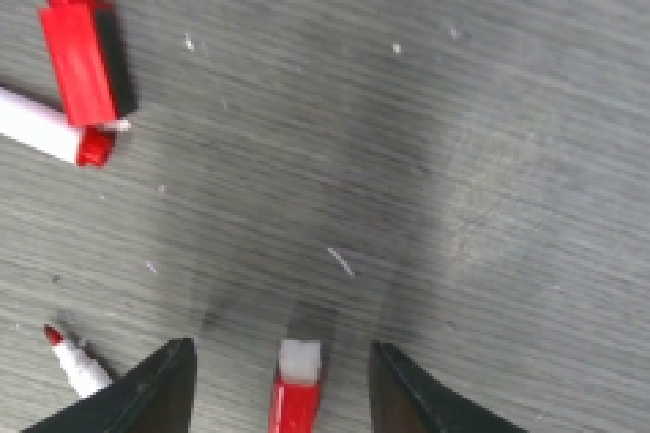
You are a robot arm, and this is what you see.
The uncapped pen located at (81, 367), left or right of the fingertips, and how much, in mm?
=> Left: 54 mm.
